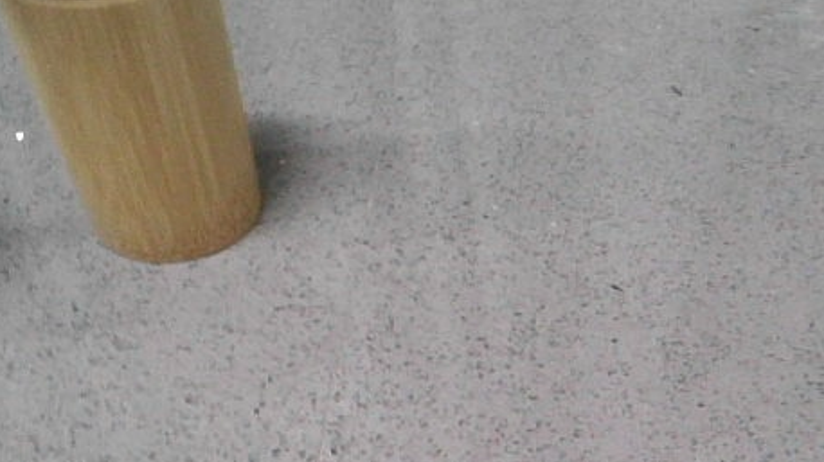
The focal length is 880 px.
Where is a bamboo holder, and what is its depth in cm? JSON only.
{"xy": [126, 94], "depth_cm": 34.2}
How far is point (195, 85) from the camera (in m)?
0.355
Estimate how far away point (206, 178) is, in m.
0.387
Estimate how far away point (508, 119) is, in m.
0.503
